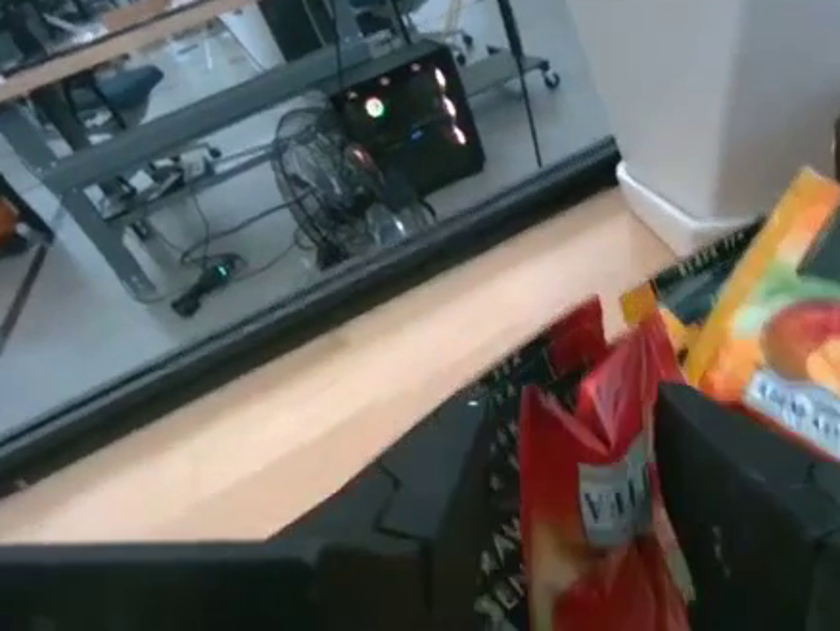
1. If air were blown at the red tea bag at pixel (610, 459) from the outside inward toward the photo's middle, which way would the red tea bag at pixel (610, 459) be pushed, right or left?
left
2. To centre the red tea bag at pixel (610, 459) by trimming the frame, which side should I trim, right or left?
left
